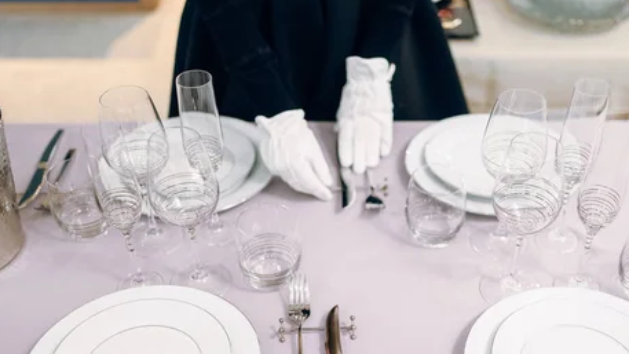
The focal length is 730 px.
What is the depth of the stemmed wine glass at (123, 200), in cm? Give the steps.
Edge pixels: (97, 131), (136, 287)
True size parallel to the image plane ≈ 21.4 cm
Size in the image = √((136 − 97)² + (287 − 131)²) = 161 px
Depth = focal length × true size / size in the image = 730 × 21.4 / 161 = 97.0 cm
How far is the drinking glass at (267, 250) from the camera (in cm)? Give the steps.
Edge pixels: (267, 200), (267, 289)
True size parallel to the image plane ≈ 12.2 cm
Size in the image = 289 − 200 = 89 px
Depth = focal length × true size / size in the image = 730 × 12.2 / 89 = 100.1 cm
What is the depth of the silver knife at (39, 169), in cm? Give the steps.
Edge pixels: (61, 128), (23, 208)
True size parallel to the image plane ≈ 13.2 cm
Size in the image = √((61 − 23)² + (208 − 128)²) = 89 px
Depth = focal length × true size / size in the image = 730 × 13.2 / 89 = 108.3 cm
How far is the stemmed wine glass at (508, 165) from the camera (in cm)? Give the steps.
Edge pixels: (520, 87), (502, 258)
True size parallel to the image plane ≈ 23.8 cm
Size in the image = √((520 − 502)² + (258 − 87)²) = 172 px
Depth = focal length × true size / size in the image = 730 × 23.8 / 172 = 101.0 cm
